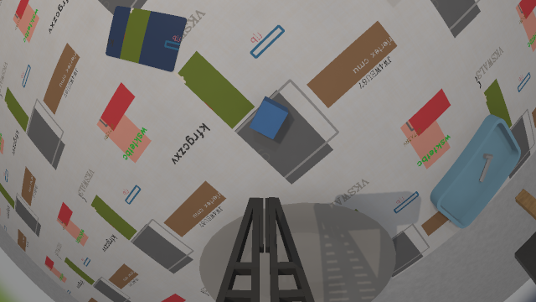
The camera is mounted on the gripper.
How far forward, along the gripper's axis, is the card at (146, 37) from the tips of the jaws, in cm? About 17 centimeters.
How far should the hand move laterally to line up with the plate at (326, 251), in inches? Right by 3 inches.
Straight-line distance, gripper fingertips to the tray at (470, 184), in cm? About 31 centimeters.
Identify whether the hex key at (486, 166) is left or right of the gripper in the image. Right.
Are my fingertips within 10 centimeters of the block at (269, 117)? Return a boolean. False
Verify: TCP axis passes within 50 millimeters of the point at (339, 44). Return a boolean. False
